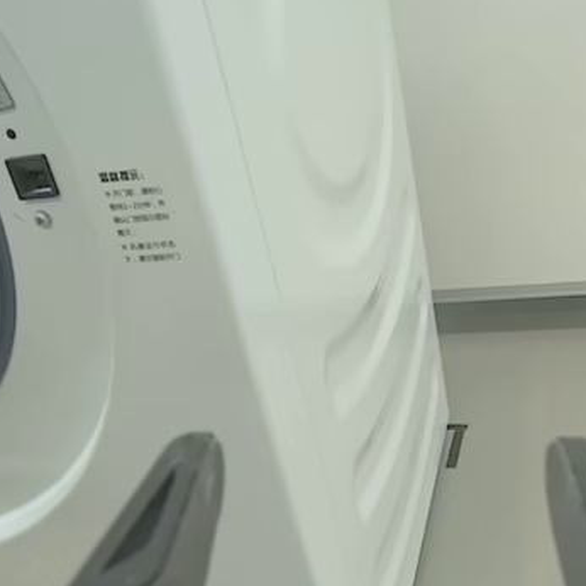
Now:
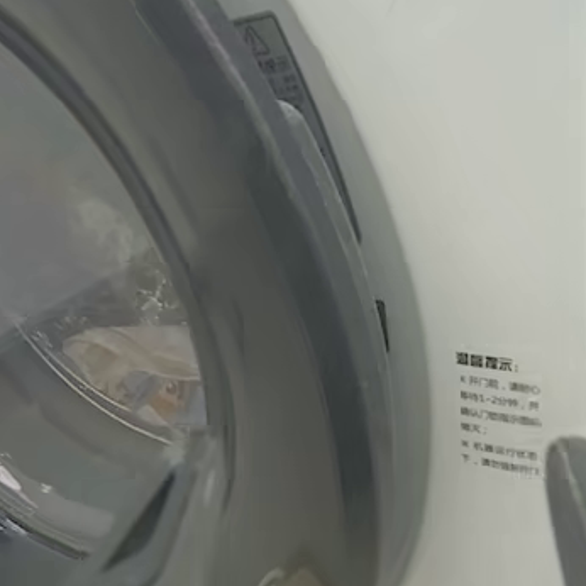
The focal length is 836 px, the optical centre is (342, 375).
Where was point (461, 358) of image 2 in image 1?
[102, 177]
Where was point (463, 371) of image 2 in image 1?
[106, 187]
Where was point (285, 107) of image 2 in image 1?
out of view
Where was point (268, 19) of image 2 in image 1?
out of view
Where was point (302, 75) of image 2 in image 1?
out of view
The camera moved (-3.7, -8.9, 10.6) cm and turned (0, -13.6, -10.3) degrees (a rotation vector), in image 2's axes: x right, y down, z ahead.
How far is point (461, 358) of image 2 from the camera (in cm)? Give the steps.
Same point in image 1: (102, 177)
Lens distortion: small
With the camera's turn undone = (102, 177) rotated by (0, 13.6, 10.3) degrees = (343, 163)
Parallax in y = 163 − 358 = -195 px
Pixels from centre = 163 − 375 = -212 px
Depth = (focal length × move down − pixels from centre × move ahead) ÷ parallax = (836 × (-8.9) − (-212) × 10.6) ÷ (-195) = (-7440.4 − (-2247.2)) ÷ (-195) = -5193.2 ÷ (-195) = 26.6 cm
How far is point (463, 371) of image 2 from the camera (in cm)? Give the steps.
Same point in image 1: (106, 187)
Lens distortion: small
With the camera's turn undone = (106, 187) rotated by (0, 13.6, 10.3) degrees = (345, 173)
Parallax in y = 173 − 371 = -198 px
Pixels from centre = 173 − 375 = -202 px
Depth = (focal length × move down − pixels from centre × move ahead) ÷ parallax = (836 × (-8.9) − (-202) × 10.6) ÷ (-198) = (-7440.4 − (-2141.2)) ÷ (-198) = -5299.2 ÷ (-198) = 26.8 cm
